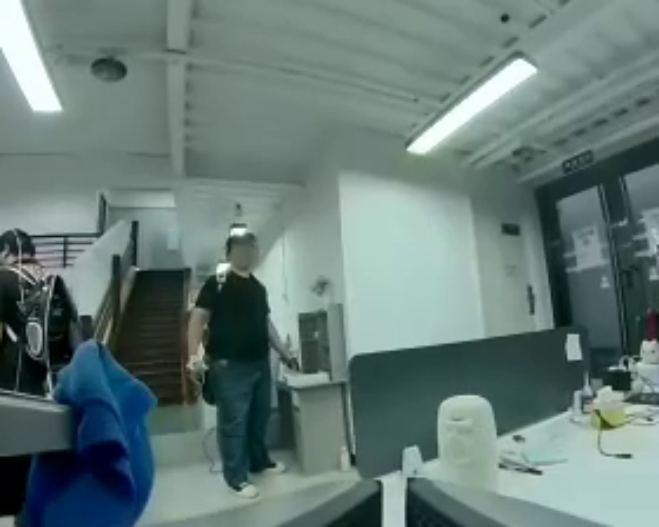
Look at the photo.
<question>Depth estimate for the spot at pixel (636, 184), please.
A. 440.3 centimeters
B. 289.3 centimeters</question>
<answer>B</answer>
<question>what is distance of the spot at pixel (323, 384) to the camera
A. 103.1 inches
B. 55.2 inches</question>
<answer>A</answer>
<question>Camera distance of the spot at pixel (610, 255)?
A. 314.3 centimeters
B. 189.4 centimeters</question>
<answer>A</answer>
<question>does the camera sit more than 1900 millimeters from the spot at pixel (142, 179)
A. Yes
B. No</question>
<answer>A</answer>
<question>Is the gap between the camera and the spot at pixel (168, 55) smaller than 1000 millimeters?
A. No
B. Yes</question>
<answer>A</answer>
